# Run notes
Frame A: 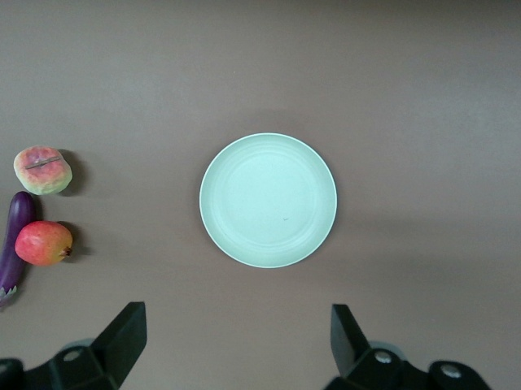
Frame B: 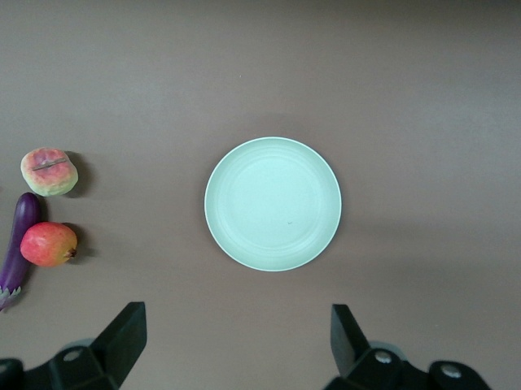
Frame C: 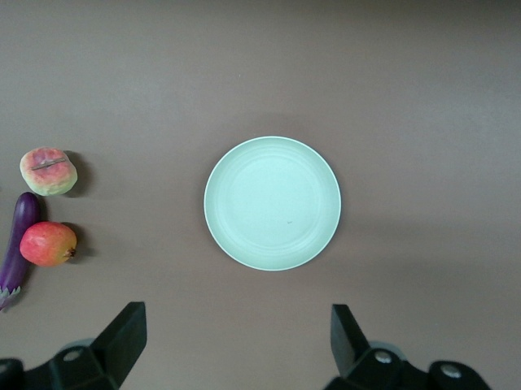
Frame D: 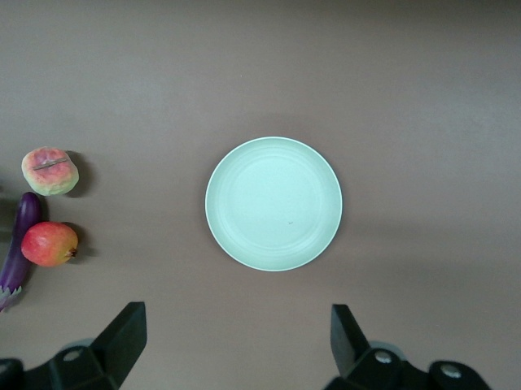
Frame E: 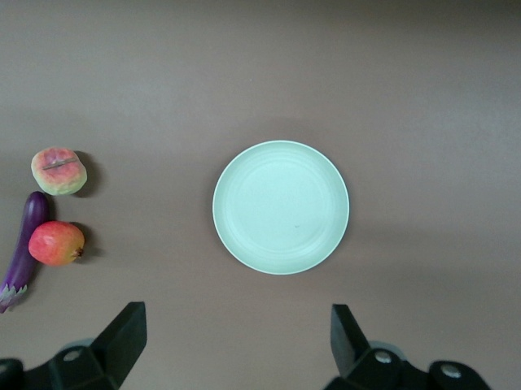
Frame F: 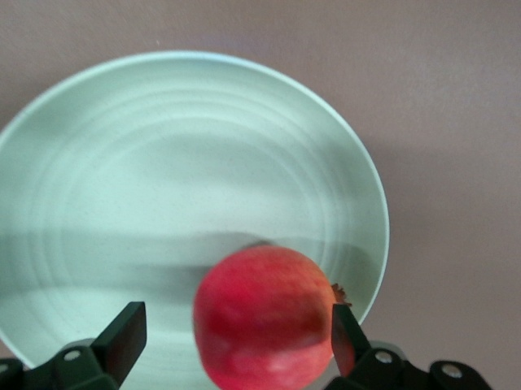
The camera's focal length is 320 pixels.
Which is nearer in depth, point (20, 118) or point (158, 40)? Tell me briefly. Looks like point (20, 118).
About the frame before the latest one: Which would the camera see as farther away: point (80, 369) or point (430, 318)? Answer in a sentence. Point (430, 318) is more distant.
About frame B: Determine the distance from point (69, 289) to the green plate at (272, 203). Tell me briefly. Best guess: 0.423 m.
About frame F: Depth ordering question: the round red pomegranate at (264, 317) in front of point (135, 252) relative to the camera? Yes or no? Yes.
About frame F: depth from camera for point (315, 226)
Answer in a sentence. It's roughly 0.207 m from the lens.
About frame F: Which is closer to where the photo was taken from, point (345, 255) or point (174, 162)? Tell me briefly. Point (174, 162).
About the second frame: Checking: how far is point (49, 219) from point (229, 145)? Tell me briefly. Around 0.364 m, point to point.
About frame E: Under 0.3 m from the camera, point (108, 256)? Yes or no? No.
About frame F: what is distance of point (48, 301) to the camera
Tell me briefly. 0.187 m from the camera.
